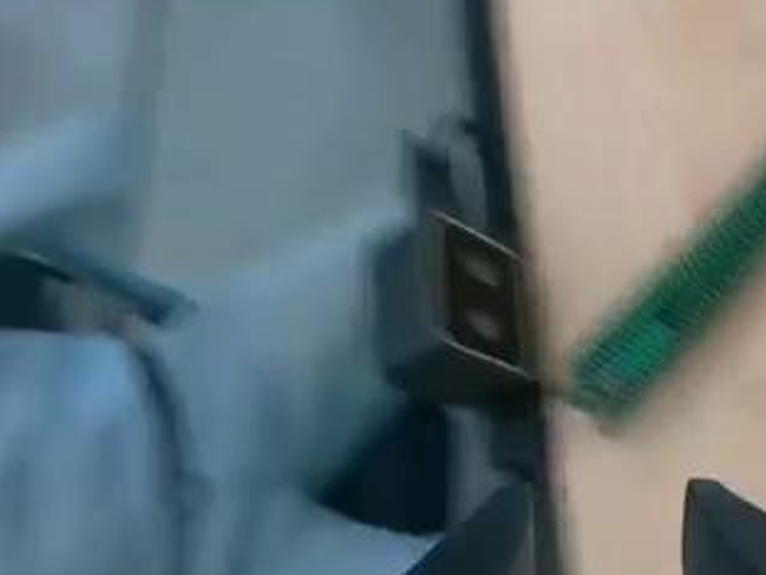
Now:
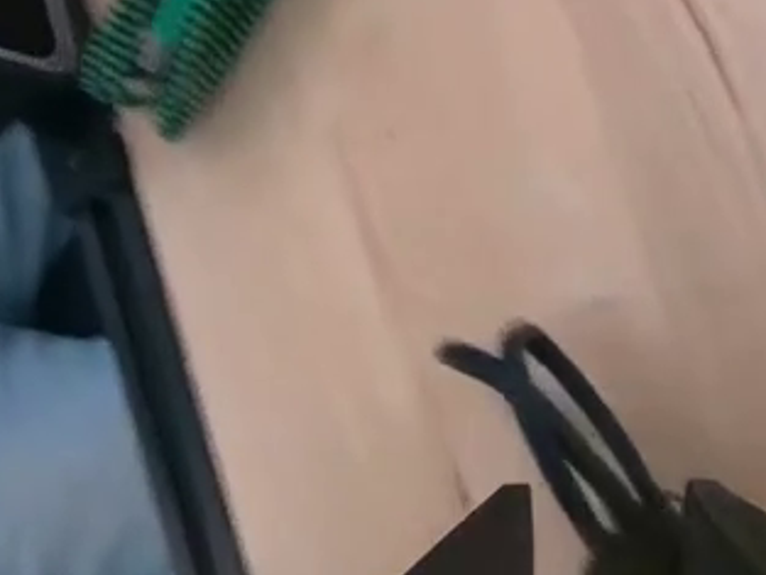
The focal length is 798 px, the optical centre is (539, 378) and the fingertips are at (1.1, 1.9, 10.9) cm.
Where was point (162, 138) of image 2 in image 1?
[593, 431]
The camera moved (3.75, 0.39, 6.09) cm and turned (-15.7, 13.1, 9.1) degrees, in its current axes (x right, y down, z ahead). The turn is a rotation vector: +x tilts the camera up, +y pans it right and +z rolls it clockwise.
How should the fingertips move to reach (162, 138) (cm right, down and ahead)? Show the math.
In image 1: (593, 431)
Lens distortion: small
Without the rotation = (593, 431) rotated by (15.7, -13.1, -9.1) degrees = (398, 215)
Parallax in x = 398 - 162 = 236 px
Pixels from centre = 398 - 539 = -141 px
Depth = (focal length × move right - pixels from centre × move ahead) / parallax = (798 × 3.75 - (-141) × 6.09) / 236 = (2992.5 - (-858.69)) / 236 = 3851.19 / 236 = 16.3 cm
Right of the camera = (x - centre x) × depth / focal length = (162 - 539) × 16.3 / 798 = -7.7 cm
Down from the camera = (y - centre y) × depth / focal length = (138 - 378) × 16.3 / 798 = -4.9 cm
From the fingertips = (right, down, depth) - fingertips = (-7.7, -4.9, 16.3) - (1.1, 1.9, 10.9) = (-8.8, -6.8, 5.4) cm
Between the fingers? no
